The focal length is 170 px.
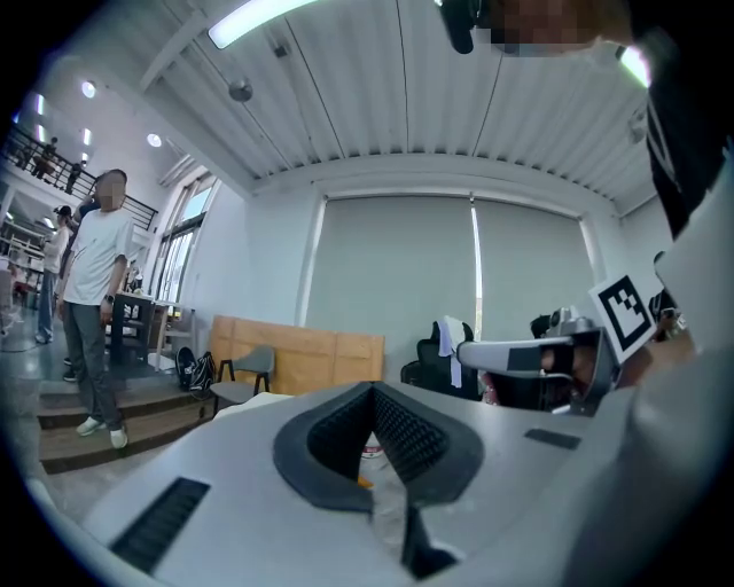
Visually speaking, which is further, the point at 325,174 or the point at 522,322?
the point at 325,174

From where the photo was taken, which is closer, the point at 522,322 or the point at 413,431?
the point at 413,431

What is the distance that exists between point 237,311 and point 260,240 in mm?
894

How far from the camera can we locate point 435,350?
1.193m

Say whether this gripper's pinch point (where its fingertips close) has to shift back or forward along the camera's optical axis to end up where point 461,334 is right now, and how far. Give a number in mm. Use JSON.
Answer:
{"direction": "forward", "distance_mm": 1060}

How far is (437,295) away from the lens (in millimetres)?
1589

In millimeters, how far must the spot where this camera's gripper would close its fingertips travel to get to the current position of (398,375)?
1594

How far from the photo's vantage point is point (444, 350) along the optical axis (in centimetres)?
115.6

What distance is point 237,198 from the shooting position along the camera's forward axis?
216.4cm

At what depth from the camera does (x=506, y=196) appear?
1.553 metres

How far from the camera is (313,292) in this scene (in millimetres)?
1796

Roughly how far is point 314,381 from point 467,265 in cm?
181.1

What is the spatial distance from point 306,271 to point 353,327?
77.1 centimetres

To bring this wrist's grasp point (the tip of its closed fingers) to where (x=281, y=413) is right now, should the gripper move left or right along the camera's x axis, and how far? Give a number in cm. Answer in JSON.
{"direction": "left", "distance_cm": 5.1}

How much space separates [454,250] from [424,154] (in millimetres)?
1139

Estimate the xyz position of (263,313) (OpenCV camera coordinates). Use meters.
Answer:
(-1.116, 0.218, 1.651)

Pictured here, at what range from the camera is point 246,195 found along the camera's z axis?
197.5 cm

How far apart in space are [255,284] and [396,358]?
1702mm

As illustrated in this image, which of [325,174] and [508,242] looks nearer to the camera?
[508,242]

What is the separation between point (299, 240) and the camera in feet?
5.732

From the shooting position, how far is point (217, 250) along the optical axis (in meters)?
2.026

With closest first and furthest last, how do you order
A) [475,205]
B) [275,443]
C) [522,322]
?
1. [275,443]
2. [522,322]
3. [475,205]

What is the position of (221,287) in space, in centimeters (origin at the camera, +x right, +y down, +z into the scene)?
(-191.8, -7.5, 185.7)

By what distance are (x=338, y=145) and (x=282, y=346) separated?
7.181 ft

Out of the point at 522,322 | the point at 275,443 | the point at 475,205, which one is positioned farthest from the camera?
the point at 475,205

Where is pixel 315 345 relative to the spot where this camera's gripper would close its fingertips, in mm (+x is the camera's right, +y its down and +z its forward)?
(-475, 411, 1337)

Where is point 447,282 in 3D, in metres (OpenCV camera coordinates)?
(0.764, -0.100, 1.594)
